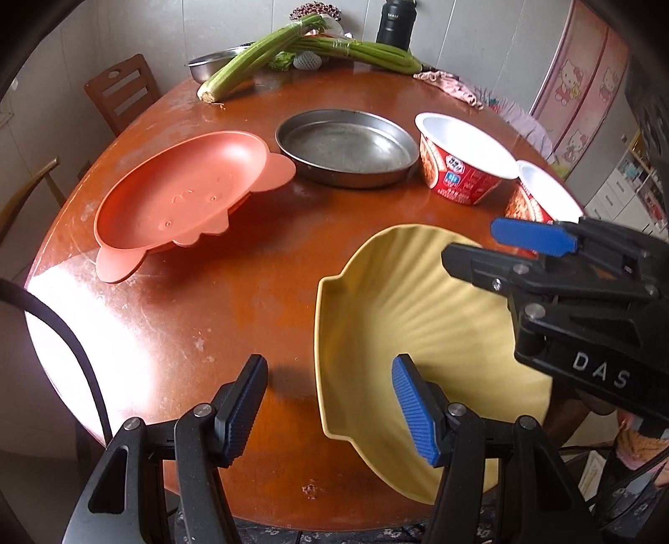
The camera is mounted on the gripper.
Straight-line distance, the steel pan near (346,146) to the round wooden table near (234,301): 19.3 cm.
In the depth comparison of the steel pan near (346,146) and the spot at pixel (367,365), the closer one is the spot at pixel (367,365).
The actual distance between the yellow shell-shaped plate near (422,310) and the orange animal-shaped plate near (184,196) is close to 20.2 cm.
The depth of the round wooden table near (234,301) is 14.5 cm.
